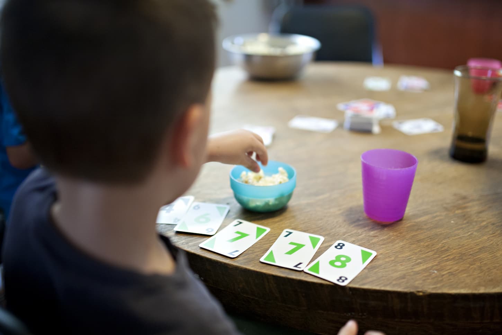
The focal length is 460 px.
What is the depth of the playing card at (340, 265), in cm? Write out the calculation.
Opposite edges: (303, 270), (376, 252)
Real size: about 13.2 cm
Apparent size = sqrt((376 - 303)^2 + (270 - 252)^2) = 75 px
Depth = focal length * real size / apparent size = 460 * 13.2 / 75 = 81.0 cm
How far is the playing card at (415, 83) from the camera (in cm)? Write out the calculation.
Opposite edges: (397, 83), (429, 85)
Real size: about 13.6 cm
Apparent size = sqrt((429 - 397)^2 + (85 - 83)^2) = 32 px
Depth = focal length * real size / apparent size = 460 * 13.6 / 32 = 195.5 cm
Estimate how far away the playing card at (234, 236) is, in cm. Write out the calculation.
Opposite edges: (199, 246), (269, 229)
Real size: about 14.0 cm
Apparent size = sqrt((269 - 199)^2 + (246 - 229)^2) = 72 px
Depth = focal length * real size / apparent size = 460 * 14.0 / 72 = 89.4 cm
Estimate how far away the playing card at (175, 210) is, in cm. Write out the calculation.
Opposite edges: (156, 223), (193, 197)
Real size: about 9.8 cm
Apparent size = sqrt((193 - 156)^2 + (223 - 197)^2) = 45 px
Depth = focal length * real size / apparent size = 460 * 9.8 / 45 = 100.2 cm
